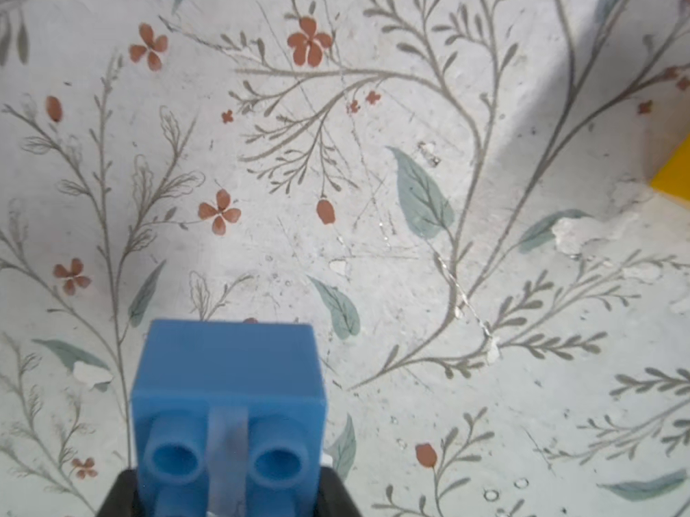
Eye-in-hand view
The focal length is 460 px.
Camera-to-light-blue oblong brick seen at (226, 388) range?
Options: 11.0 in | 7.0 in | 4.5 in | 2.8 in
Answer: 2.8 in
Compute the depth of point (564, 103) in camera coordinates.
Options: 5.8 in | 2.7 in | 1.3 in | 12.2 in
Answer: 5.8 in
Which one is closer to the lens, point (595, 507) or point (57, 197), in this image?
Options: point (595, 507) | point (57, 197)
Answer: point (57, 197)
